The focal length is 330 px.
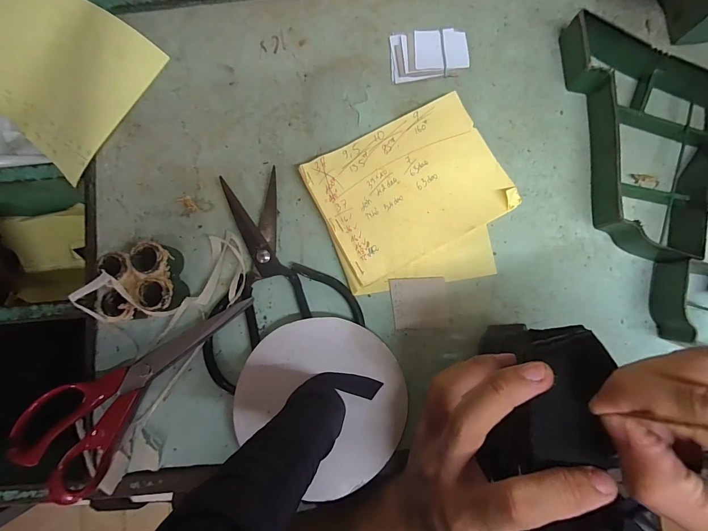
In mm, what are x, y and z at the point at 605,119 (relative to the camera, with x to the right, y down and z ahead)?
(207, -120, 275)

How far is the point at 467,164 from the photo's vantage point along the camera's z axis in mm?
283

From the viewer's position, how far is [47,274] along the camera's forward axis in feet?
1.589

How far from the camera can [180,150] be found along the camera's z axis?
0.974 feet

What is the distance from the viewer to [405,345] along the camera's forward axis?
0.911 ft

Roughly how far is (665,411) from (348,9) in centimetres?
36.4

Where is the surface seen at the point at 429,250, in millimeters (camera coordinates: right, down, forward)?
(63, -13, 279)

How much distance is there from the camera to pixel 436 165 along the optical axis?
0.934ft

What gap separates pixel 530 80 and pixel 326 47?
7.32 inches

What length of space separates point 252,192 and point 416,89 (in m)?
0.173

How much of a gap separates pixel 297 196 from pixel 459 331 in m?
0.180

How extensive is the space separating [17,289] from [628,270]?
0.704 meters

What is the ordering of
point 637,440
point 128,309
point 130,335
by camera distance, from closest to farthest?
point 637,440, point 128,309, point 130,335

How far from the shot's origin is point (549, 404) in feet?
0.546

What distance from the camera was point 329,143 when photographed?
29.3cm

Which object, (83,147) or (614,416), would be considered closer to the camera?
(614,416)

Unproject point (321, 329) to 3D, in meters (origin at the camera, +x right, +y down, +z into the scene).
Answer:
(-0.026, 0.051, 0.263)

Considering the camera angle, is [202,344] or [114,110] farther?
[114,110]

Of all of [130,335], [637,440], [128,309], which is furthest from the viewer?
[130,335]

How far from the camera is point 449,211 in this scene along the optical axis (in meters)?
0.280

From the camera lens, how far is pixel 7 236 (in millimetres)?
415

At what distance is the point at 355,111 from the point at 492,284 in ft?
0.619
